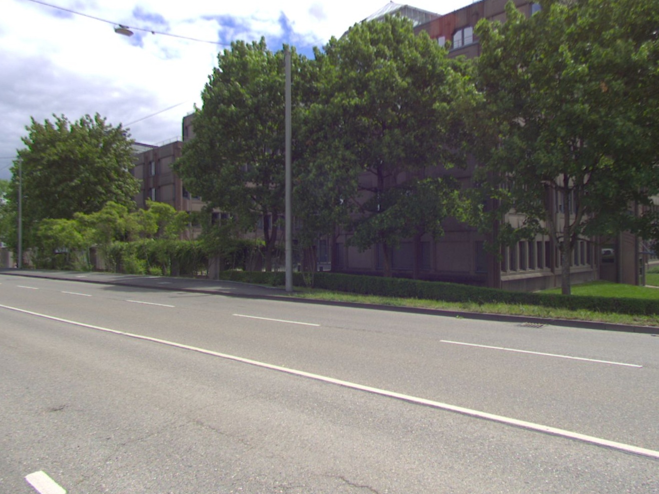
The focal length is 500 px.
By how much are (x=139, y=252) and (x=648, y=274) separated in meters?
41.7

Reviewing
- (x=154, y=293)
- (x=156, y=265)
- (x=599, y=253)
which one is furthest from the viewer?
(x=599, y=253)

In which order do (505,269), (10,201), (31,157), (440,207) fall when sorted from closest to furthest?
(440,207) → (505,269) → (31,157) → (10,201)

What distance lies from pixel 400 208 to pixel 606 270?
83.1 ft

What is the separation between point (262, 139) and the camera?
80.1 ft

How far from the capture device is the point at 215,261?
99.2 ft

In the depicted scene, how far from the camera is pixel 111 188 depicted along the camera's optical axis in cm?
4891

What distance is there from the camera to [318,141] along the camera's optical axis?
20.8m

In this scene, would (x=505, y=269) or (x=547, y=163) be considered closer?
(x=547, y=163)

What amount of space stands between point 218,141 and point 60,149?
2869cm

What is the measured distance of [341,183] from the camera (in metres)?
18.9

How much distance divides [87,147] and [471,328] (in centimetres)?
4703

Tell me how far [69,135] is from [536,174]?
149 ft

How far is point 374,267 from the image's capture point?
110 ft

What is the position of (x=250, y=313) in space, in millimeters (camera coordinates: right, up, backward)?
(-2051, -1687, -13213)

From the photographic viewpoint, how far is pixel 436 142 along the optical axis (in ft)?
62.6

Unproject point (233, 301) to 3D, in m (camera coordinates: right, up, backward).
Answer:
(-3.21, -1.77, -16.99)

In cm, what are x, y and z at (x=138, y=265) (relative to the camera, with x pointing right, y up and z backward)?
(-1247, -116, -3348)

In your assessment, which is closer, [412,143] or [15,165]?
[412,143]

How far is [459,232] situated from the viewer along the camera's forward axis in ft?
93.6

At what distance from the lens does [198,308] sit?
47.2 ft

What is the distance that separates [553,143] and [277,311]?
10.3m

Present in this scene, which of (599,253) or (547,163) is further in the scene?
(599,253)
